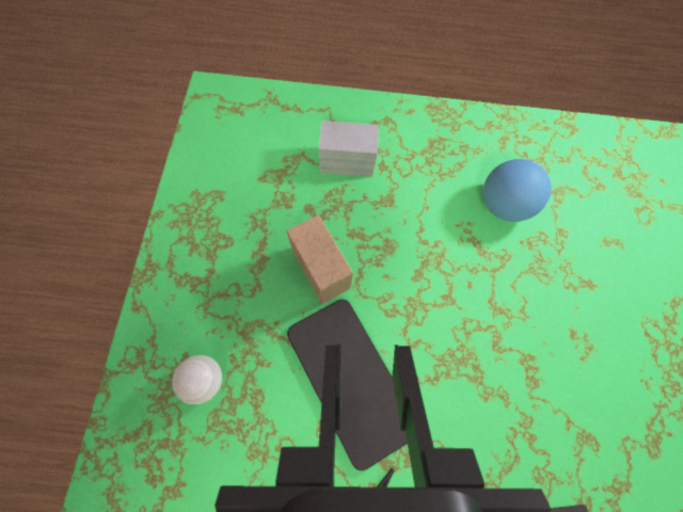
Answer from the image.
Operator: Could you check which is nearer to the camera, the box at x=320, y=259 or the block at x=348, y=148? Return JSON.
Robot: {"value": "box"}
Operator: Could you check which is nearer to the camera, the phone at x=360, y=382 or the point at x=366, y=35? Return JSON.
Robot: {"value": "phone at x=360, y=382"}
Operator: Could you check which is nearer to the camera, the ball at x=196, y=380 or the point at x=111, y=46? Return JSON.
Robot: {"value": "ball at x=196, y=380"}
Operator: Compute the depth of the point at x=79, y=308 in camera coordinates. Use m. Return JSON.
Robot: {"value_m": 1.035}
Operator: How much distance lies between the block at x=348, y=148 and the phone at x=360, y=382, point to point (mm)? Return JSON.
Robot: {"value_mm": 237}
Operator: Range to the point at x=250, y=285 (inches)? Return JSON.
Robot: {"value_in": 15.6}
